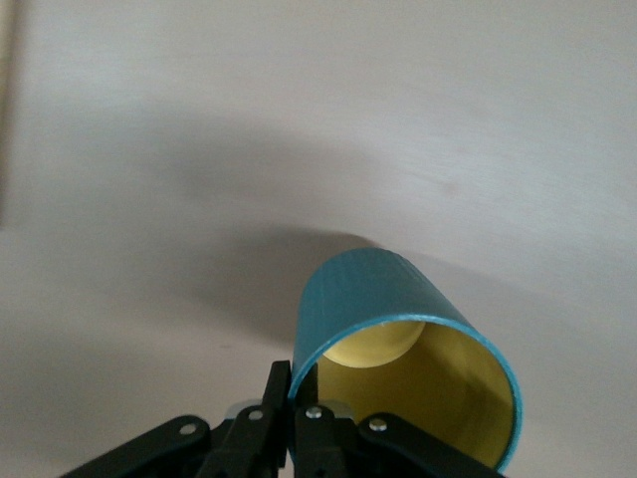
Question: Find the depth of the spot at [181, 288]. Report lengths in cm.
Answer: Approximately 26.6 cm.

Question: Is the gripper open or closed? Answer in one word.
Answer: Closed

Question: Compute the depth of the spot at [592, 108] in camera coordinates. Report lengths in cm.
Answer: Estimated at 22.4 cm.

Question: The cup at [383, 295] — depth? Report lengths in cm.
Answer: The camera is 13.9 cm from the cup at [383, 295].

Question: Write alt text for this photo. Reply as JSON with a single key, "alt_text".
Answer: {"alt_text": "A blue cup with a yellow inside at the black fingers of a gripper, against a plain pale surface."}

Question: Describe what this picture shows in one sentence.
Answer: A black gripper holds the rim of a cup that is blue outside and yellow inside, with a plain, pale surface behind it.

